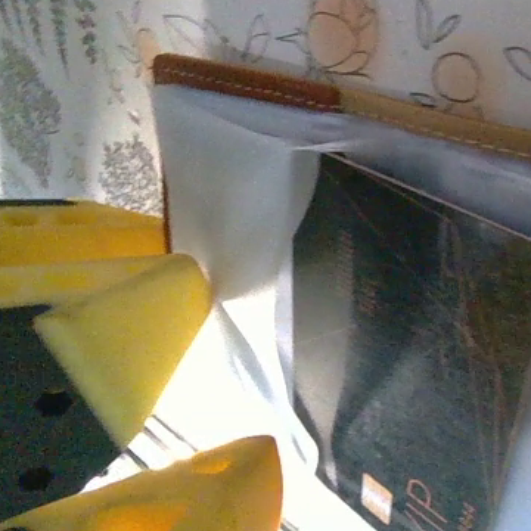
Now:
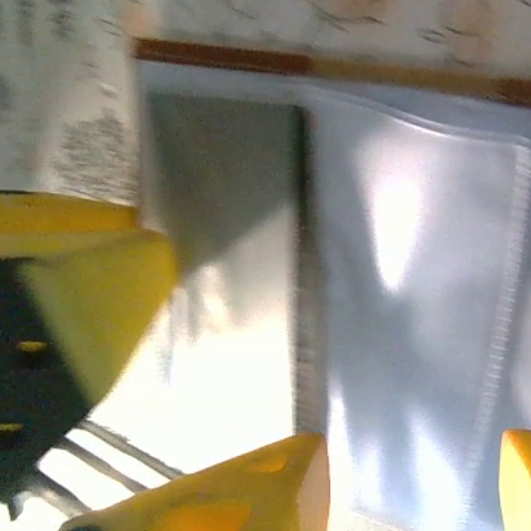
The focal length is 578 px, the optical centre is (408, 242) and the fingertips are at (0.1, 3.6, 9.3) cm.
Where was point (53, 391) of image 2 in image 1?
[78, 436]
